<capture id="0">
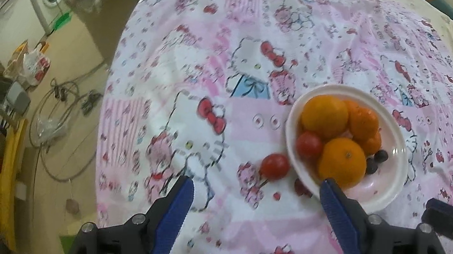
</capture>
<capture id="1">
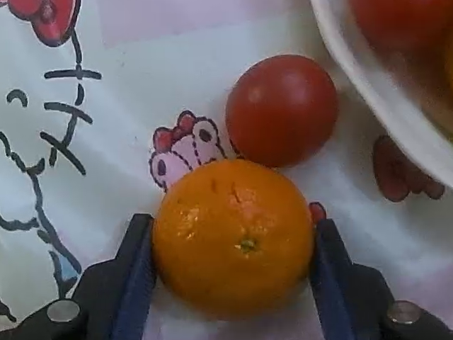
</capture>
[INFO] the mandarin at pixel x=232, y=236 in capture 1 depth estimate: 98 millimeters.
